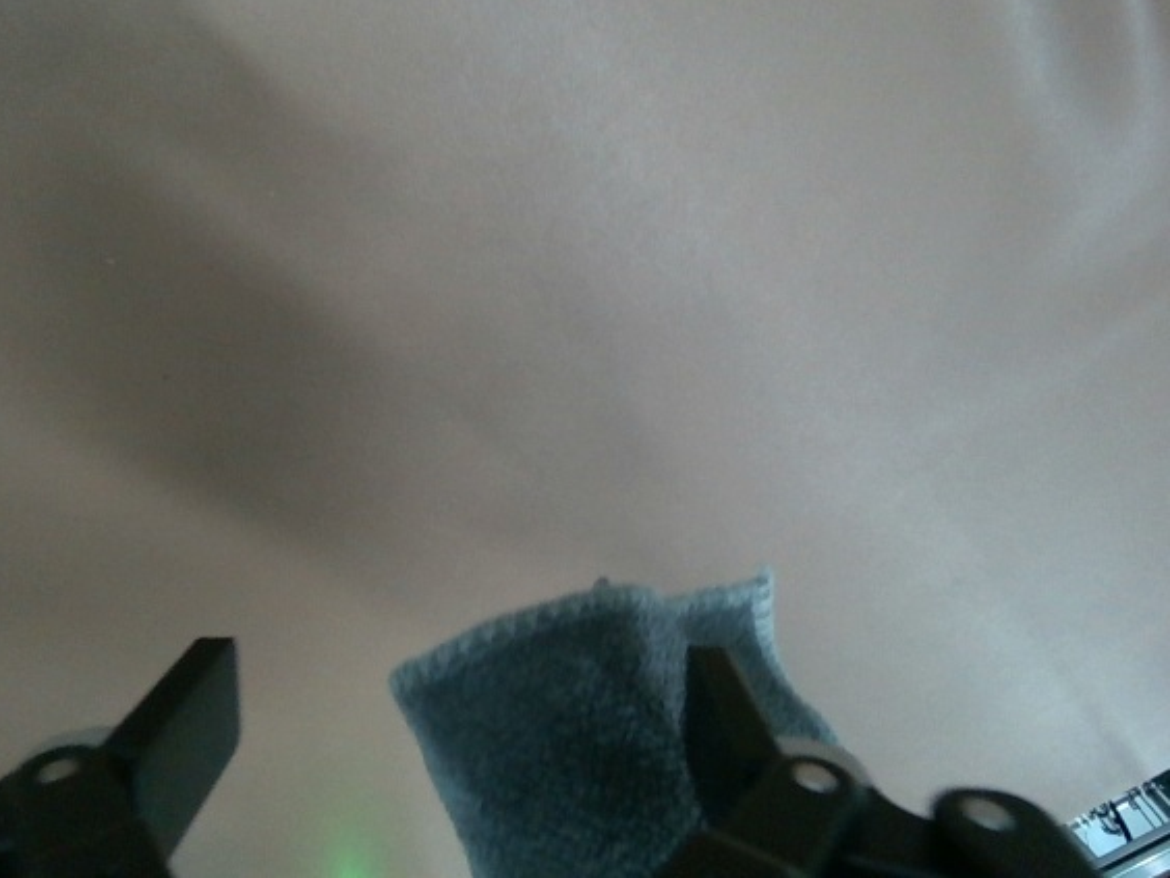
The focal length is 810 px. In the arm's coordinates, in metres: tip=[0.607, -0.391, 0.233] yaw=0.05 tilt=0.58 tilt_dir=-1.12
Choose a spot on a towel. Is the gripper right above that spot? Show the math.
Towel: pixel (544, 712)
Spot straight below the gripper: (460, 686)
Error right in the image: about 0.016 m
Error up in the image: about -0.002 m
Image right, in the arm's axes = (cos(yaw), sin(yaw)) = (cos(0.05), sin(0.05)) = (0.999, 0.050)
Image up, in the arm's axes = (-sin(yaw), cos(yaw)) = (-0.050, 0.999)
Move = error right * image right + error up * image up = 0.016 * (0.999, 0.050) + (-0.002) * (-0.050, 0.999) = (0.016, -0.001) m
Target = tip + move = (0.607, -0.391) + (0.016, -0.001) = (0.623, -0.392) m
Length of the move = sqrt(0.016^2 + (-0.001)^2) = 0.016 m
Lined up (within 0.02 m)? 0.016 < 0.02, so yes
